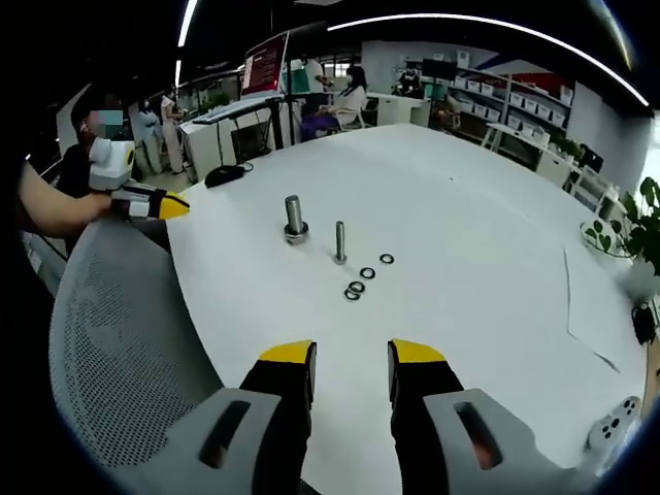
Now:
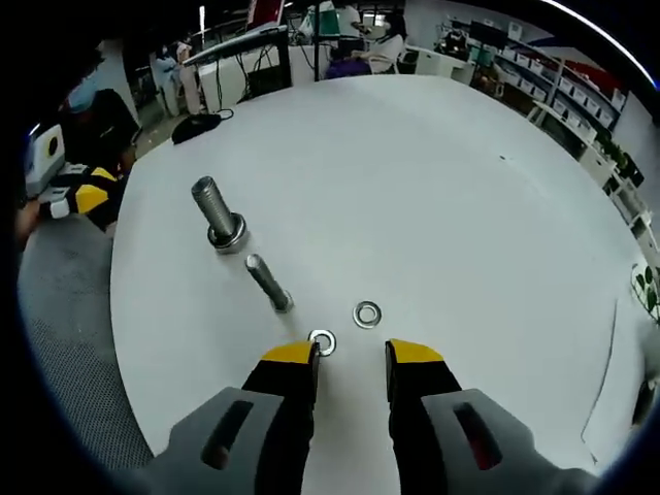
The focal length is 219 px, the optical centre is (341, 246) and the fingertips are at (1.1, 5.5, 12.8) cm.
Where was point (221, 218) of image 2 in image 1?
[296, 219]
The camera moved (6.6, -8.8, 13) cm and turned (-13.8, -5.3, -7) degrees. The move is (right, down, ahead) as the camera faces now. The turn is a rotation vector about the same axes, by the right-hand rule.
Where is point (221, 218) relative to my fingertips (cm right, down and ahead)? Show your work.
In image 1: (296, 219)
Lens distortion: too large to triangulate
Depth by eye ~ 14.6 cm
Right of the camera ~ -9.1 cm
Down from the camera ~ -2.2 cm
Offset = (right, down, depth) - fingertips = (-9.1, -2.2, 14.6) - (1.1, 5.5, 12.8) = (-10.2, -7.7, 1.8) cm
Would closing now pinch that exact spot? no
